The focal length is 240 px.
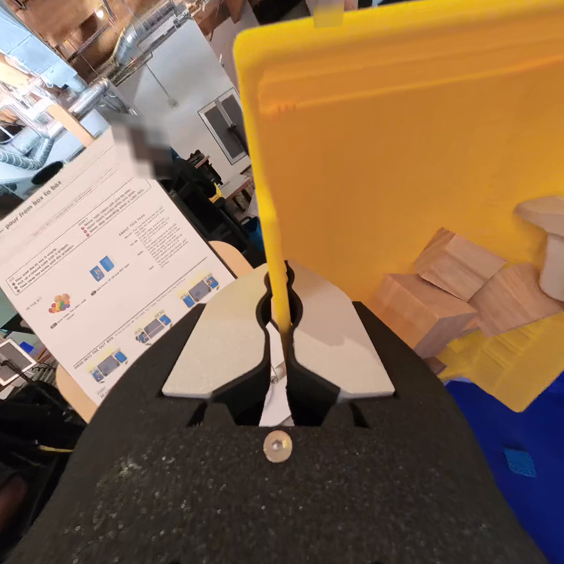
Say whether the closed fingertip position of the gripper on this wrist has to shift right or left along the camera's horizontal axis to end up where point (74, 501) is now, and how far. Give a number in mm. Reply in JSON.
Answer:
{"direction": "left", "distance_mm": 38}

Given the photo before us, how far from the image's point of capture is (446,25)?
65 mm

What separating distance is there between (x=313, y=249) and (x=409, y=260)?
0.084 m

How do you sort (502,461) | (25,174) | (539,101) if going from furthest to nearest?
(25,174), (502,461), (539,101)

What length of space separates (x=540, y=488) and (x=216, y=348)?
1.217 ft

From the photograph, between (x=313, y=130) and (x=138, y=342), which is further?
(x=138, y=342)

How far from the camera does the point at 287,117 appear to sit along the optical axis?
0.437ft

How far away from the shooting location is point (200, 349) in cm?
7.5

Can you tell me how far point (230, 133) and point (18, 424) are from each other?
1726 mm

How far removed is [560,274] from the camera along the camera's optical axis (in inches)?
6.14

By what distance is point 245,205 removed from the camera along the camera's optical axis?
13.767ft

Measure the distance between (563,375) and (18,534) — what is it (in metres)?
1.467

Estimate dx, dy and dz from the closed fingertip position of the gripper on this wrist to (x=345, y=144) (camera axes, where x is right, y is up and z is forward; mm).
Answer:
(41, 76, 4)

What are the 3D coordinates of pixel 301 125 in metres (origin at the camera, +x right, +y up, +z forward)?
(0.011, 0.091, 0.137)

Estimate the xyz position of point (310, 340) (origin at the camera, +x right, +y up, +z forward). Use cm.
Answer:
(1.0, -1.9, 7.9)

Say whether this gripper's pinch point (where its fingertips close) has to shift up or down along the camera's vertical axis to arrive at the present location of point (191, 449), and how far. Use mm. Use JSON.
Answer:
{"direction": "down", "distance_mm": 44}

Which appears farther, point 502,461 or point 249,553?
point 502,461

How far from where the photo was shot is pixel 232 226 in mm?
1582

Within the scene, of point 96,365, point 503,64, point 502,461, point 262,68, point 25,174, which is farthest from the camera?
point 25,174

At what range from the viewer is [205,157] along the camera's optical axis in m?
3.551

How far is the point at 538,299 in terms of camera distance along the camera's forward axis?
167 millimetres

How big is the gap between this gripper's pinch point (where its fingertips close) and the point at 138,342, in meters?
0.314

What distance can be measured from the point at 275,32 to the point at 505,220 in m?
0.216

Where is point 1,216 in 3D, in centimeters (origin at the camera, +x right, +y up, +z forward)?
(-474.6, 111.0, 400.1)

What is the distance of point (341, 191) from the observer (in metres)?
0.163

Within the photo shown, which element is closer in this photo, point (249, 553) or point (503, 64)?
point (249, 553)

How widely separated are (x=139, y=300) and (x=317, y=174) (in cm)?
32.0
